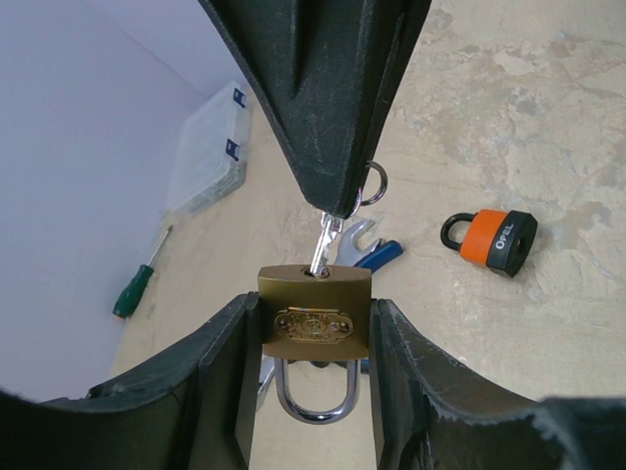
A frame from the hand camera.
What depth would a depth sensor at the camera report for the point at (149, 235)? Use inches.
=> 29.3in.
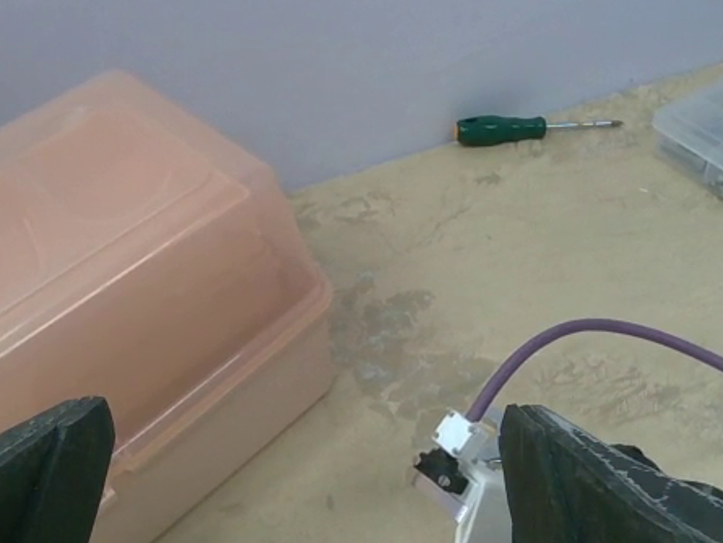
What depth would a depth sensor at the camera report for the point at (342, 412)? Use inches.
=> 20.0in.
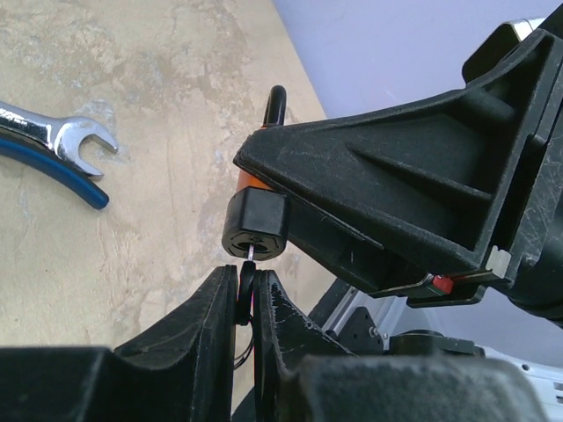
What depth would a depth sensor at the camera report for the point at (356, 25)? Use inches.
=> 21.9in.
